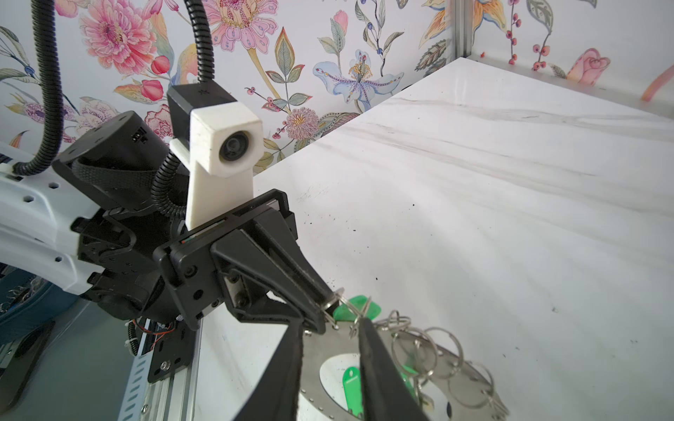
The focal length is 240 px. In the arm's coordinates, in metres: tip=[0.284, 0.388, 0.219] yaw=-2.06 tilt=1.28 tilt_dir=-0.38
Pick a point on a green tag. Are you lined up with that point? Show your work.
Green tag: pixel (342, 314)
Where the gripper would land if lowered straight down: (399, 404)
Error right in the image ≈ -0.004 m
Error up in the image ≈ 0.020 m
Image right, in the arm's axes = (cos(yaw), sin(yaw)) = (cos(-2.06), sin(-2.06)) = (-0.470, -0.883)
Image up, in the arm's axes = (-sin(yaw), cos(yaw)) = (0.883, -0.470)
Move = error right · image right + error up · image up = -0.004 · (-0.470, -0.883) + 0.020 · (0.883, -0.470) = (0.020, -0.006) m
Target = tip + move = (0.284, 0.388) + (0.020, -0.006) = (0.304, 0.382) m
Distance to move = √(0.020² + (-0.006)²) = 0.021 m
Lined up (within 0.02 m)? 0.021 ≥ 0.02, so no
